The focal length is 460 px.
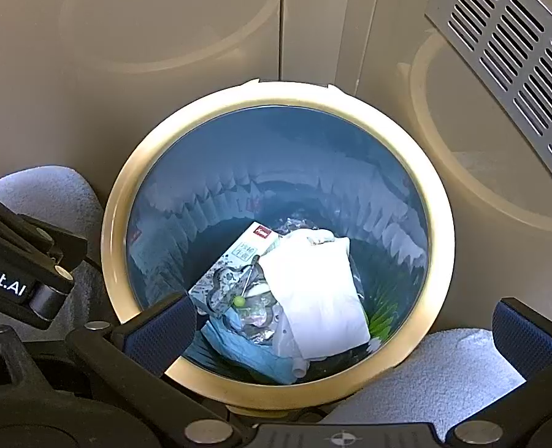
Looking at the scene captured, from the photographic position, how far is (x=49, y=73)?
0.283 meters

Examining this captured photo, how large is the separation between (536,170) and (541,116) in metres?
0.038

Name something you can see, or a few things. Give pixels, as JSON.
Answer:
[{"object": "bin", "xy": [435, 211]}]

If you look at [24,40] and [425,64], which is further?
[425,64]

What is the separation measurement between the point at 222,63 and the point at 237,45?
2.1 cm

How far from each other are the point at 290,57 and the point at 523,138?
21.3 centimetres

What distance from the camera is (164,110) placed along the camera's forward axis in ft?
1.223

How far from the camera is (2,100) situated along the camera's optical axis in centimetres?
27.9

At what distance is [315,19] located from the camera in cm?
35.1

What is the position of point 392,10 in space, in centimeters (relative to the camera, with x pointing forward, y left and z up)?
(33.6, -9.1, 17.3)

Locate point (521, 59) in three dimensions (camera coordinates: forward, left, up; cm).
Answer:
(22.8, -14.1, 9.6)

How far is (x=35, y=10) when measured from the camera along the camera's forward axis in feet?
0.771

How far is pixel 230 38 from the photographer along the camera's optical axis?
1.100ft

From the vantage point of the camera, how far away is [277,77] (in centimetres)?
40.0

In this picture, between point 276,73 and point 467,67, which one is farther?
point 276,73

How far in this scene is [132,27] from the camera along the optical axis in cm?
28.4

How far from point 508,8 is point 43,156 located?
36.0cm

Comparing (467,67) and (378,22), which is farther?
(378,22)
